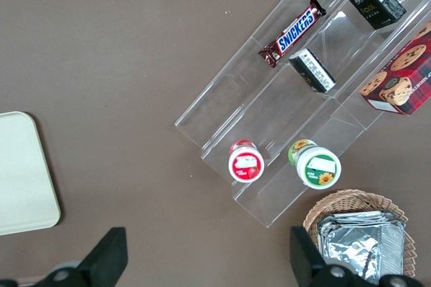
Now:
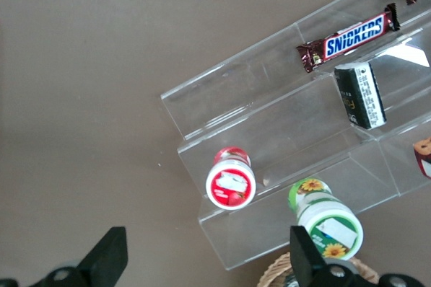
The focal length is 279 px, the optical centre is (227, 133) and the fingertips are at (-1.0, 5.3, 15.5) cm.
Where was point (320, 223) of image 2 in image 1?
[308, 163]
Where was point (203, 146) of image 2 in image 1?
[218, 148]
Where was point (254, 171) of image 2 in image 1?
[260, 150]
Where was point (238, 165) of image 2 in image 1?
[246, 149]
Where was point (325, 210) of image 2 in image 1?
[309, 153]
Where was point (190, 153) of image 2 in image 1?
[211, 156]
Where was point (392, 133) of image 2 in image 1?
[342, 88]
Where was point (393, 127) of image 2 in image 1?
[342, 84]
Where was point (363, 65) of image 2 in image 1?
[304, 51]
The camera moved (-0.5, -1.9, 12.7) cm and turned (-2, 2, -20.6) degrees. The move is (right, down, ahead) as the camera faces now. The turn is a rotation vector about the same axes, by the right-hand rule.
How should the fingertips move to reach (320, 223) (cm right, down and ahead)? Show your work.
Same point in image 1: (308, 163)
Lens distortion: small
Without the rotation = (308, 163) rotated by (2, -2, 20.6) degrees = (284, 178)
Disparity in y = 178 - 223 = -45 px
Pixels from centre = 178 - 133 = 45 px
Depth = (focal length · move down - pixels from centre · move ahead) / disparity = (279 · (-1.9) - 45 · 12.7) / (-45) = (-530.1 - 571.5) / (-45) = -1101.6 / (-45) = 24.5 cm
Right of the camera = (x - centre x) · depth / focal length = (320 - 227) · 24.5 / 279 = 8.2 cm
Down from the camera = (y - centre y) · depth / focal length = (223 - 133) · 24.5 / 279 = 7.9 cm
From the fingertips = (right, down, depth) - fingertips = (8.2, 7.9, 24.5) - (-1.0, 5.3, 15.5) = (9.2, 2.6, 9.0) cm
Between the fingers? no
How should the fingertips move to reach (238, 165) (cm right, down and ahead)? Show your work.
Same point in image 1: (246, 149)
Lens distortion: small
Without the rotation = (246, 149) rotated by (2, -2, 20.6) degrees = (231, 143)
Disparity in y = 143 - 165 = -22 px
Pixels from centre = 143 - 133 = 10 px
Depth = (focal length · move down - pixels from centre · move ahead) / disparity = (279 · (-1.9) - 10 · 12.7) / (-22) = (-530.1 - 127) / (-22) = -657.1 / (-22) = 29.9 cm
Right of the camera = (x - centre x) · depth / focal length = (238 - 227) · 29.9 / 279 = 1.2 cm
Down from the camera = (y - centre y) · depth / focal length = (165 - 133) · 29.9 / 279 = 3.4 cm
From the fingertips = (right, down, depth) - fingertips = (1.2, 3.4, 29.9) - (-1.0, 5.3, 15.5) = (2.2, -1.9, 14.4) cm
Between the fingers? no
